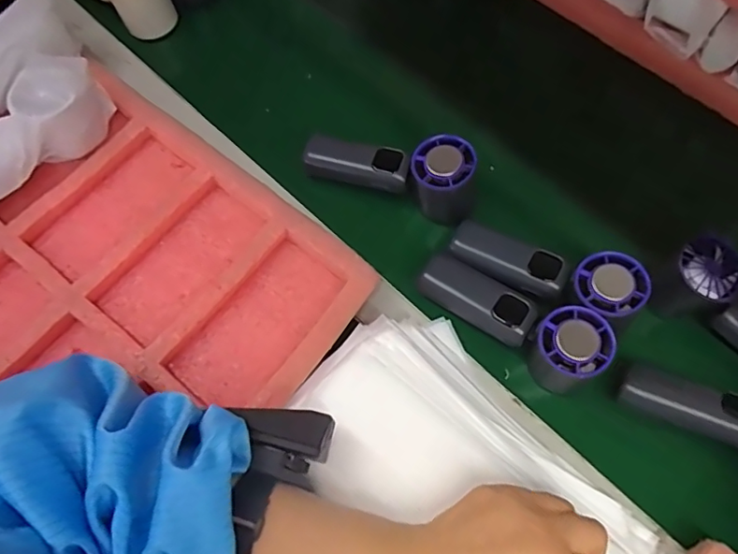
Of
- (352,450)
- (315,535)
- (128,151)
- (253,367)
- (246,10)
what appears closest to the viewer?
(315,535)

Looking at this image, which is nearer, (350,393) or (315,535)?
(315,535)

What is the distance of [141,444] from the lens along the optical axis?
0.968 feet

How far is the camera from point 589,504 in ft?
1.199

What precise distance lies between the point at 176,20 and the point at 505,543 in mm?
585

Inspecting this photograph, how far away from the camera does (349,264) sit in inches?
16.81

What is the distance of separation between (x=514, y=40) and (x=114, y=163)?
18.62 inches

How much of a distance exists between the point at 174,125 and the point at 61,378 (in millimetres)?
246

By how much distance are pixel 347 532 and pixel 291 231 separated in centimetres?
23.2

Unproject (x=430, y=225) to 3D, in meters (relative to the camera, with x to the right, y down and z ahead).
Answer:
(0.061, -0.051, 0.528)

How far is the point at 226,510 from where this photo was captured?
28.2 centimetres

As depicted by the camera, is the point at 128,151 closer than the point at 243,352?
No

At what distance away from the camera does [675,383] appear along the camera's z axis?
0.395 metres

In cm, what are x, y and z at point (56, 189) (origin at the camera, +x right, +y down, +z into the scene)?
(-26.3, -7.4, 45.9)

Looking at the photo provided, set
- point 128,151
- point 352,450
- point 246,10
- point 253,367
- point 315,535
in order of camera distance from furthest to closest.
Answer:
point 246,10 > point 128,151 > point 253,367 > point 352,450 > point 315,535

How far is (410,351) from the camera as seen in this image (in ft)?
1.290

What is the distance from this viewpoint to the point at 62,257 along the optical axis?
1.529ft

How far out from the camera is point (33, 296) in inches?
17.06

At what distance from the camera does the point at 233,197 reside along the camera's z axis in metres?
0.470

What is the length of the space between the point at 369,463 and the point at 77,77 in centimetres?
38.6

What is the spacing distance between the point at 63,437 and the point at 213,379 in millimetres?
128

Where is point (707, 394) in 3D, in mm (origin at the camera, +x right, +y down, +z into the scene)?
(246, 85, 388)

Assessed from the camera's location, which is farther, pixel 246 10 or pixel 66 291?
pixel 246 10
